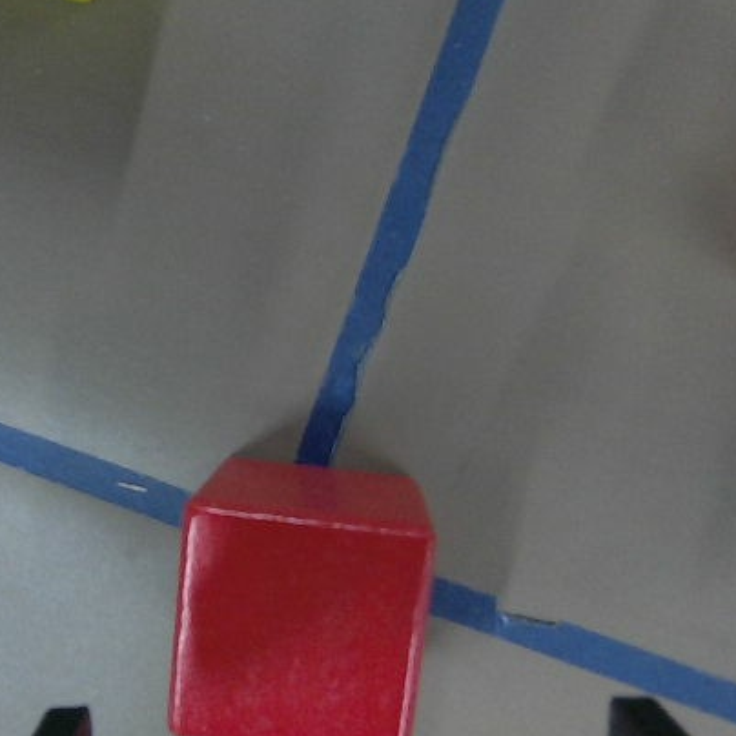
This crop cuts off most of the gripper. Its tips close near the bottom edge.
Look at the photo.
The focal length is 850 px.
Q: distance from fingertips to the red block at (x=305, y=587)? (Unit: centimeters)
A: About 2.6 cm.
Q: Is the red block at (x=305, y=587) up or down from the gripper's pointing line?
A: Up.
